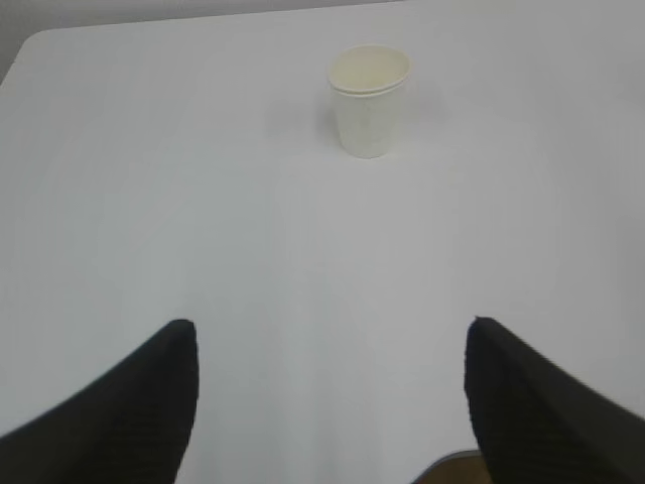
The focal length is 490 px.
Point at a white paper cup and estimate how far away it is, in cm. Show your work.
Position in the image: (368, 75)
Endpoints: (350, 153), (375, 46)
Span in pixels = sqrt((375 - 350)**2 + (153 - 46)**2) = 110 px
True span ~ 10.1 cm
Distance = focal length * true span / span in pixels = 490 * 10.1 / 110 = 45.0 cm
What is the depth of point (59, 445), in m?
0.070
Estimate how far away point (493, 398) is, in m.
0.103
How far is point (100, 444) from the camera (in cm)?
7.3
